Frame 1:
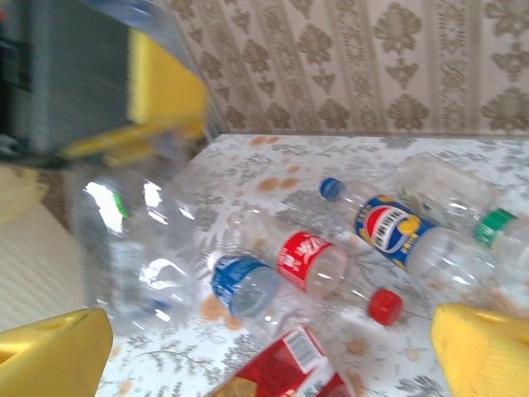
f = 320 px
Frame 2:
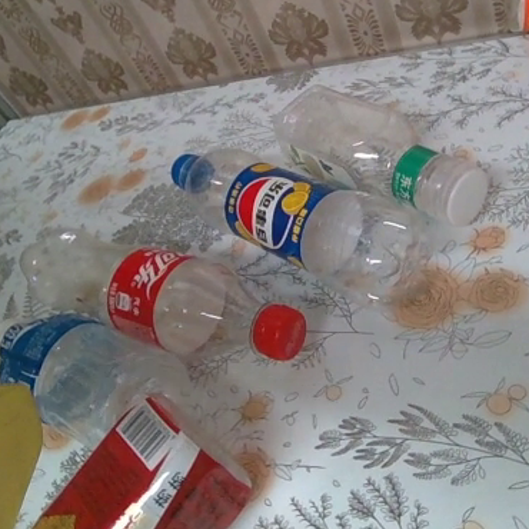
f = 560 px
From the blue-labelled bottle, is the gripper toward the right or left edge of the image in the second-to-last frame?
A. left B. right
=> A. left
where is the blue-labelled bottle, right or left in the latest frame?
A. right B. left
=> A. right
